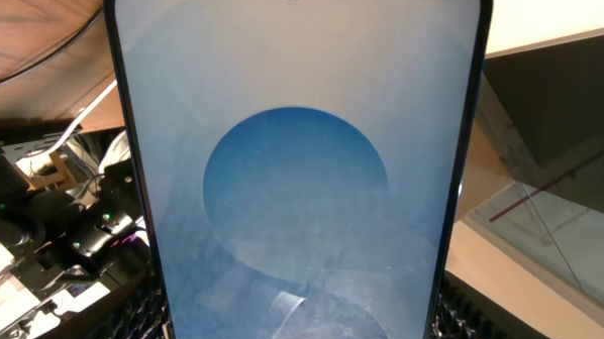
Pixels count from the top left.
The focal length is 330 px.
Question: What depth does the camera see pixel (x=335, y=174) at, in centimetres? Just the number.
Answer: 7.8

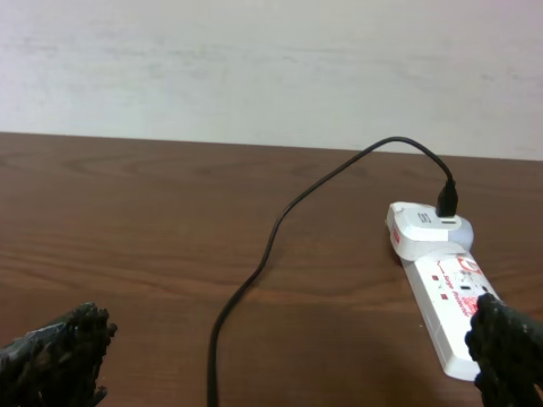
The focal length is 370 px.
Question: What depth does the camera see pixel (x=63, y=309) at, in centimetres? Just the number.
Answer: 31.0

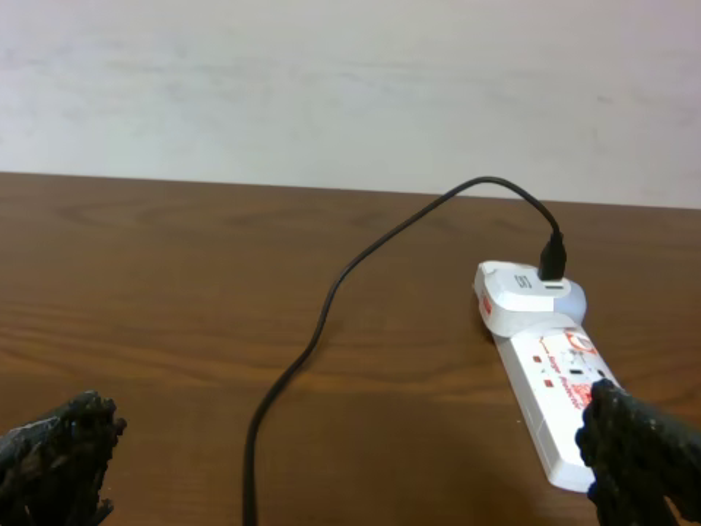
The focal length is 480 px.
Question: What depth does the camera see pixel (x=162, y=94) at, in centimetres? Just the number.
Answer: 56.1

